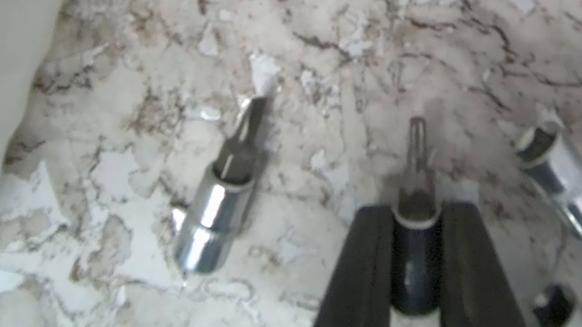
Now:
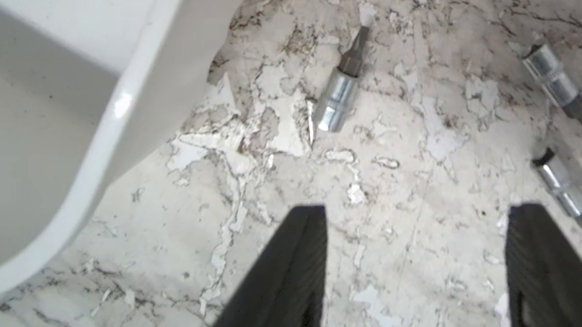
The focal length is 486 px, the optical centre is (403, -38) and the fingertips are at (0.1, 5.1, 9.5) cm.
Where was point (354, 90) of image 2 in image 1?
[245, 197]
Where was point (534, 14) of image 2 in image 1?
[541, 75]
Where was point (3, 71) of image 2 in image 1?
out of view
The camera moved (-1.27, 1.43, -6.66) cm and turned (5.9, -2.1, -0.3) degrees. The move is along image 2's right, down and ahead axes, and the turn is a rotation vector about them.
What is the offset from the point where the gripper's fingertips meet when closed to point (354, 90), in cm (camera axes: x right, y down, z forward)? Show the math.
In image 1: (245, 197)
Lens distortion: small
Without the rotation = (245, 197) rotated by (-5.9, 2.1, 0.3) degrees = (255, 258)
Parallax in y = 258 − 90 = 168 px
Pixels from centre = 258 − (-38) = 296 px
Depth = (focal length × move down − pixels from centre × move ahead) / parallax = (486 × 1.43 − 296 × (-6.66)) / 168 = (694.98 − (-1971.36)) / 168 = 2666.34 / 168 = 15.9 cm
Right of the camera ≈ -1.6 cm
Down from the camera ≈ 3.9 cm
From the fingertips = (right, down, depth) − fingertips = (-1.6, 3.9, 15.9) − (0.1, 5.1, 9.5) = (-1.7, -1.2, 6.4) cm
Is that point where the fingertips would close? no
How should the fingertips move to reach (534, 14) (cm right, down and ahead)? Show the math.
In image 1: (541, 75)
Lens distortion: small
Without the rotation = (541, 75) rotated by (-5.9, 2.1, 0.3) degrees = (564, 132)
Parallax in y = 132 − 14 = 118 px
Pixels from centre = 132 − (-38) = 170 px
Depth = (focal length × move down − pixels from centre × move ahead) / parallax = (486 × 1.43 − 170 × (-6.66)) / 118 = (694.98 − (-1132.2)) / 118 = 1827.18 / 118 = 15.5 cm
Right of the camera ≈ 4.2 cm
Down from the camera ≈ 1.5 cm
From the fingertips = (right, down, depth) − fingertips = (4.2, 1.5, 15.5) − (0.1, 5.1, 9.5) = (4.1, -3.6, 6.0) cm
Is that point where the fingertips would close? no
